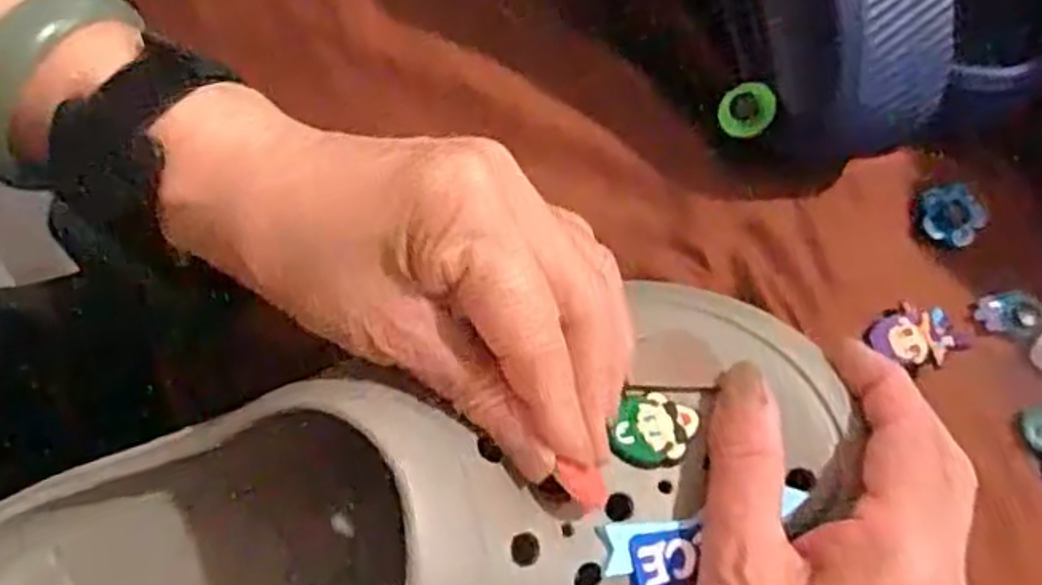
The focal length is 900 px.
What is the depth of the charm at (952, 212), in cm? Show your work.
Edges: (917, 216), (989, 216)
True span ≈ 2.9 cm
Span in pixels = 989 − 917 = 72 px
Distance from the camera = focal length × true span ÷ span in pixels = 900 × 2.9 ÷ 72 = 36.2 cm
